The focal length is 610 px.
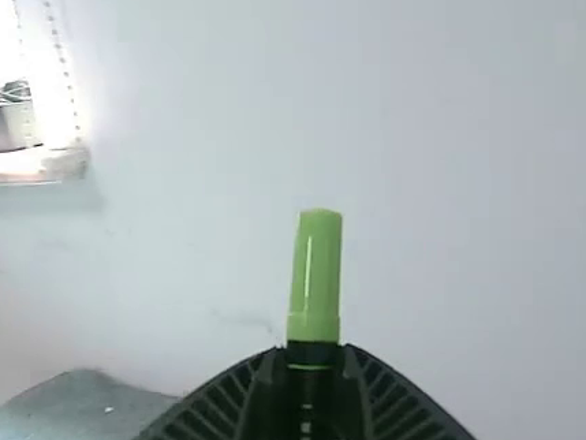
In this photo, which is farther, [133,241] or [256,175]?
[133,241]

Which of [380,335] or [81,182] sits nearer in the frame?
[380,335]

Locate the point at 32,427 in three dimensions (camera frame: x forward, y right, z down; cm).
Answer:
(62.4, -25.3, 20.2)

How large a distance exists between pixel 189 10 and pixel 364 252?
0.24m

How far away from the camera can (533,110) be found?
1.281 ft

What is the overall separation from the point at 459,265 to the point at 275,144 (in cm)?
17.7

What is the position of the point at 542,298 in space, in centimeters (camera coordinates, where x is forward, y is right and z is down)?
(42.3, 17.8, 5.6)

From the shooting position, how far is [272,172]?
51.7 centimetres

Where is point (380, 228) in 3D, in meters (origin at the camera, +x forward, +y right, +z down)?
(0.477, 0.068, 0.007)

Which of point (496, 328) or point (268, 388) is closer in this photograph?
point (268, 388)

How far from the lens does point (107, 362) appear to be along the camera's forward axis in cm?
71.3

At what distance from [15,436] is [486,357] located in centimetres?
45.1

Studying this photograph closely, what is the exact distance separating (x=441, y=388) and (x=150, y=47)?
1.237 feet

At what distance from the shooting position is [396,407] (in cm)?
10.3

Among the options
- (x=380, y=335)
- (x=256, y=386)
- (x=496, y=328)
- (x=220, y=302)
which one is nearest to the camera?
(x=256, y=386)

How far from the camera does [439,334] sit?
0.48 m

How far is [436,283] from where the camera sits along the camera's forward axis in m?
0.47

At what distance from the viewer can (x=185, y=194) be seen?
57.6cm

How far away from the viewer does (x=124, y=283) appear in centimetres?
65.7

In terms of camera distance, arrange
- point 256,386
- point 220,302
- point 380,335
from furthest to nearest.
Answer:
point 220,302
point 380,335
point 256,386

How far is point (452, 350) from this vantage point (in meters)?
0.47

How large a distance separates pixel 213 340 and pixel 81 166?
21.9cm

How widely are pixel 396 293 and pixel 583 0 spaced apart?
0.24 m
